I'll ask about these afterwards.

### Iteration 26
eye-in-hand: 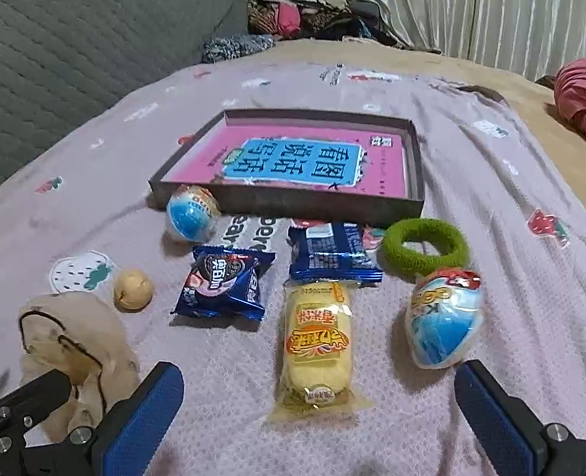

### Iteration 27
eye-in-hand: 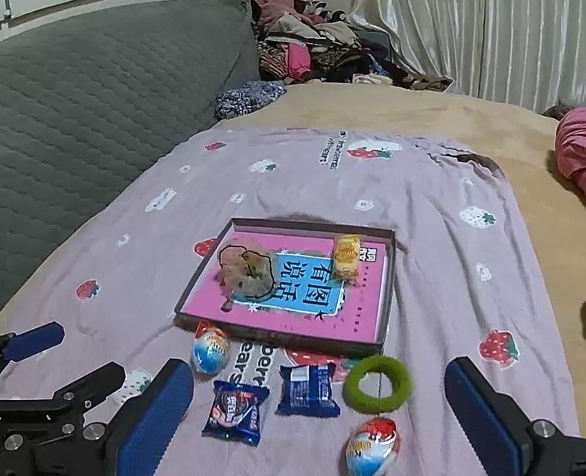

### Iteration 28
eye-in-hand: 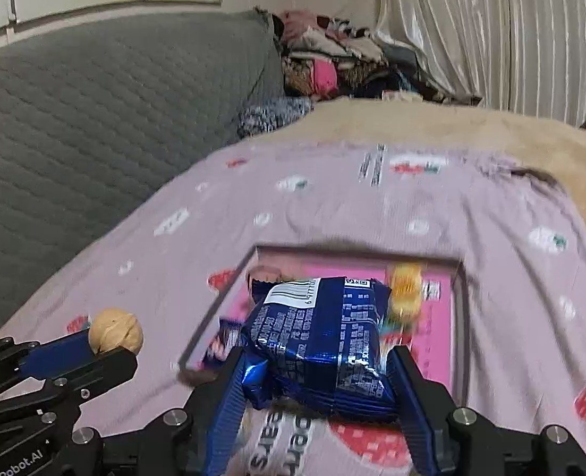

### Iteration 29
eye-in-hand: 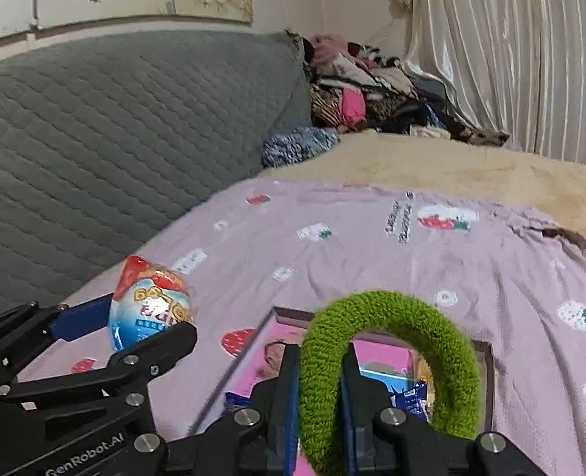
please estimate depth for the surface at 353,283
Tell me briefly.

51.3 centimeters or so.

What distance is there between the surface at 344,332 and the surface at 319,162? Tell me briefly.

114.9 centimeters

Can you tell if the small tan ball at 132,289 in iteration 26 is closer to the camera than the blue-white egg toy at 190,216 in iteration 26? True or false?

true

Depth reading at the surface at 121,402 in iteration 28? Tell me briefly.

The surface at 121,402 in iteration 28 sits about 31.3 centimeters away.

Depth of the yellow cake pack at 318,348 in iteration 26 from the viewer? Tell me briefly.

The yellow cake pack at 318,348 in iteration 26 sits about 17.3 centimeters away.

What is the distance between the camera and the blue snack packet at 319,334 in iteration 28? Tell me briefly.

Approximately 11.2 centimeters.

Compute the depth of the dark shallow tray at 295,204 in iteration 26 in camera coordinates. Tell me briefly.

Roughly 32.8 centimeters.

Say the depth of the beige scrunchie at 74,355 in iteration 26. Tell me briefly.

The depth is 15.2 centimeters.

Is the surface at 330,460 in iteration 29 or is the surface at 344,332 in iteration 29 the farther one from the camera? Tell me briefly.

That's the surface at 344,332 in iteration 29.

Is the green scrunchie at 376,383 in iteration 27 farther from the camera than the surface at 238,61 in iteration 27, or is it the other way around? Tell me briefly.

The surface at 238,61 in iteration 27, I'd say.

